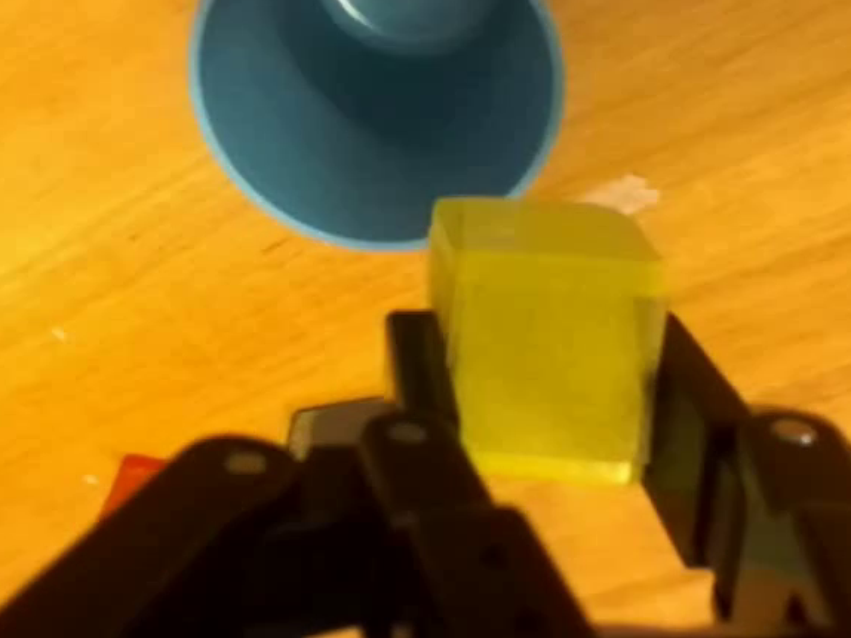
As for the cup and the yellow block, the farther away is the cup.
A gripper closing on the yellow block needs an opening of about 31 mm.
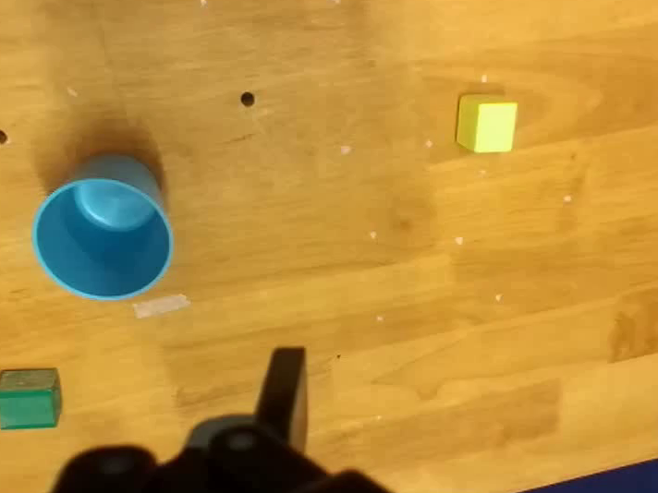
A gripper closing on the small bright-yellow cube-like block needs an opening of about 42 mm.
